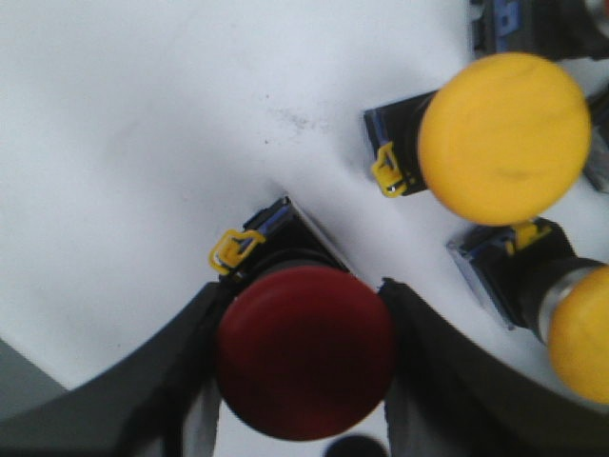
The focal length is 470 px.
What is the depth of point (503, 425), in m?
0.06
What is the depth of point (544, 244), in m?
0.15
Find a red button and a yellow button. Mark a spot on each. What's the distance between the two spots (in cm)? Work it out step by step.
Red button: at (305, 364), depth: about 9.7 cm
Yellow button: at (506, 129), depth: about 10.4 cm
Gap in the image plane: about 6.7 cm
Depth gap = 10.4 - 9.7 = 0.7 cm
Total distance = sqrt(gap in the image plane^2 + depth gap^2) = sqrt(6.7^2 + 0.7^2) = 6.7 cm
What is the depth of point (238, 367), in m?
0.10
